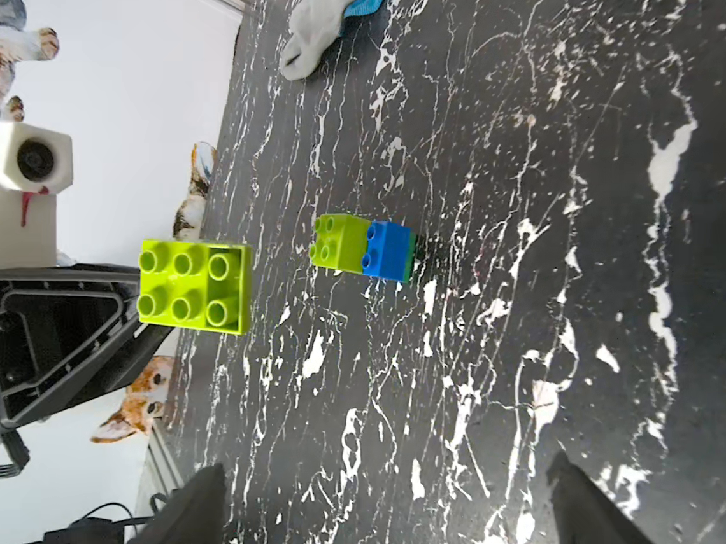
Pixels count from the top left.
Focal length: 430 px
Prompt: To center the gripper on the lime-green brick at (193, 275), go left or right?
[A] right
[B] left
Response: [B]

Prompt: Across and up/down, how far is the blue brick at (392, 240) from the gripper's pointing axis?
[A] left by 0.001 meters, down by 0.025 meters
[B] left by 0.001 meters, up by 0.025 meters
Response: [A]

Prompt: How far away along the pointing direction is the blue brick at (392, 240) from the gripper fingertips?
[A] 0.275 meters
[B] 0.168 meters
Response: [B]

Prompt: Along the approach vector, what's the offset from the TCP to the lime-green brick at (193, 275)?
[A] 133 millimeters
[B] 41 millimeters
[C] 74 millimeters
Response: [C]

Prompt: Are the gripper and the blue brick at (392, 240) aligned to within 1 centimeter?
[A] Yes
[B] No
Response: [B]

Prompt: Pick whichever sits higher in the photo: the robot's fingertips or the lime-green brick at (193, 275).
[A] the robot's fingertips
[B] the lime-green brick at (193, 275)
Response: [B]

